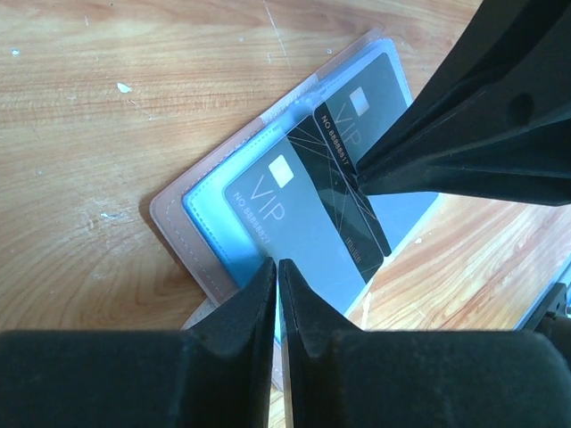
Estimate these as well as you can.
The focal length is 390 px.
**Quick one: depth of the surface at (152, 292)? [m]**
around 0.126 m

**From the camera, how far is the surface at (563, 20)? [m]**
around 0.087 m

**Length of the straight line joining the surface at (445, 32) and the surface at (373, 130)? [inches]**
around 5.3 in

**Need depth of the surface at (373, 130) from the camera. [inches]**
around 7.3 in

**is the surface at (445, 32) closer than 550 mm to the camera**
yes

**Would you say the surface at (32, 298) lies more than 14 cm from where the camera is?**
no

